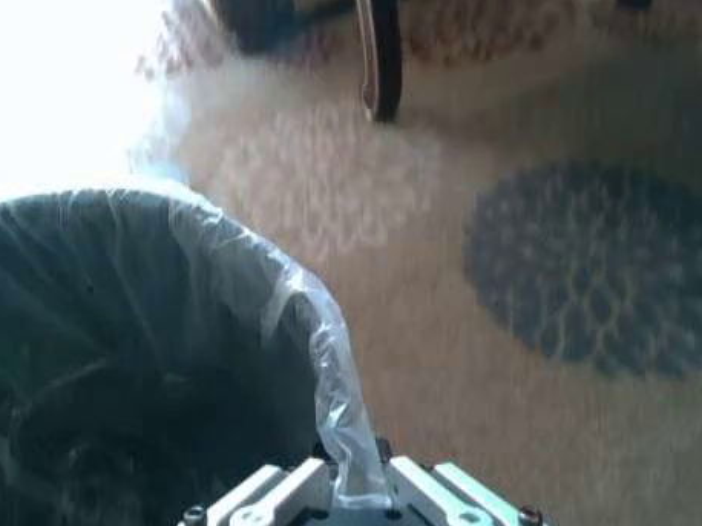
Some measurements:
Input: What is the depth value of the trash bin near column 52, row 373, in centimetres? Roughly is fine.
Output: 23 centimetres
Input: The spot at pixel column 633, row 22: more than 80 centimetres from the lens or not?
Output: yes
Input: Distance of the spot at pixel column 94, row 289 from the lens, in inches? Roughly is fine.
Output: 9 inches
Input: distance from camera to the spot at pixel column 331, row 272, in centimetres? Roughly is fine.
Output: 74 centimetres
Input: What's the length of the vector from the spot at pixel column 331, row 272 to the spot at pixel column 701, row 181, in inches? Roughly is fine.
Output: 22 inches
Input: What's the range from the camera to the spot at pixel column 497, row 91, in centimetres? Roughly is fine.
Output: 102 centimetres
